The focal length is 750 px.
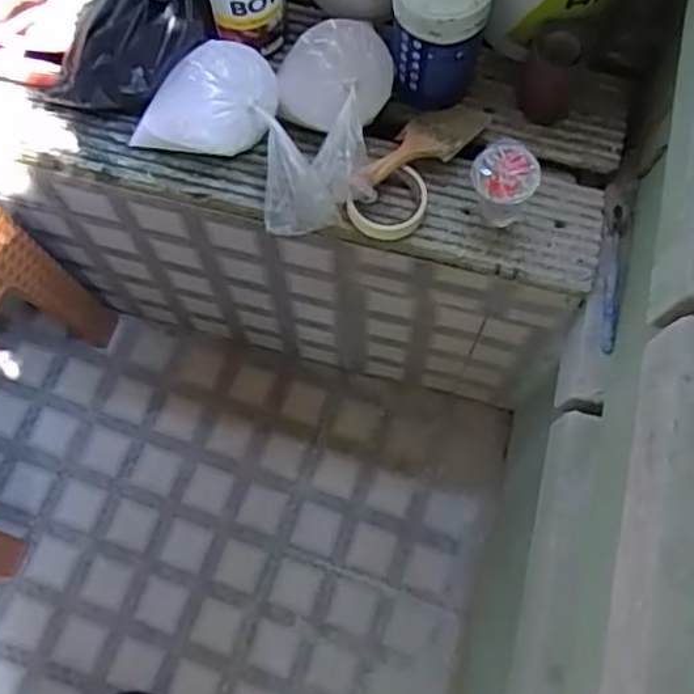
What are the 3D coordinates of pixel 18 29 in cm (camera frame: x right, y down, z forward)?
(-40.0, -38.9, 91.2)

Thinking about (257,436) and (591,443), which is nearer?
(591,443)

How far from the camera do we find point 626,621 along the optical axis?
1.703ft

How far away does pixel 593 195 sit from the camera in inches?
35.29

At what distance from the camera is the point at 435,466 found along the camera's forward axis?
1.343 meters

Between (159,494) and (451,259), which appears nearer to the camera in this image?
(451,259)

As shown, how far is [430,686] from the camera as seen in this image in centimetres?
120.6

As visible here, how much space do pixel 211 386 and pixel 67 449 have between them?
0.885 ft

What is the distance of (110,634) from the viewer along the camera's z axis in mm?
1231

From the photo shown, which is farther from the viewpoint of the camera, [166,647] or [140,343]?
[140,343]

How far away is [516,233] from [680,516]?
1.438ft

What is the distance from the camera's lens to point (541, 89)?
91.3 cm

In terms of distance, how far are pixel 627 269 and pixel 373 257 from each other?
29.8cm

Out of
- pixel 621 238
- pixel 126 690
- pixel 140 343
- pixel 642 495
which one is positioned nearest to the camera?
pixel 642 495

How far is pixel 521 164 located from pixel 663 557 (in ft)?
1.486

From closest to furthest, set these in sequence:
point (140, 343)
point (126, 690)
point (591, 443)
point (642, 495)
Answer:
point (642, 495) → point (591, 443) → point (126, 690) → point (140, 343)

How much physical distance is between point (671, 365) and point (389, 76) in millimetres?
463

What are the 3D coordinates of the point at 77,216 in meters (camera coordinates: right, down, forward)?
(-0.363, -0.177, 1.014)

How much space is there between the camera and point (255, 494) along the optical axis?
4.284 ft

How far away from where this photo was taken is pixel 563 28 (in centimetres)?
85.7

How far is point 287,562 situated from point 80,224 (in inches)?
25.36

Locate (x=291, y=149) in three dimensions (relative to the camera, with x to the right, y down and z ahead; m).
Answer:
(-0.062, -0.222, 0.839)

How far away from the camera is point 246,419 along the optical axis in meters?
1.349
